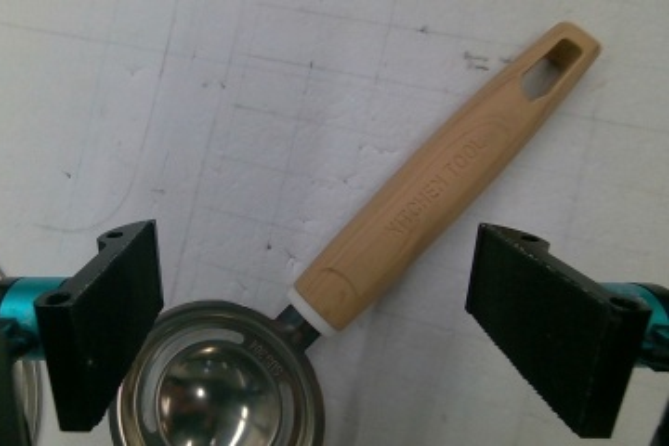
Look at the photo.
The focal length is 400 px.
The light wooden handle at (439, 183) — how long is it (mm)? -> I'd put the light wooden handle at (439, 183) at 121 millimetres.
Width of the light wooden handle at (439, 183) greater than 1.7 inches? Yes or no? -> No.
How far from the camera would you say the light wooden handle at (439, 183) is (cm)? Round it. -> It's about 12 centimetres away.
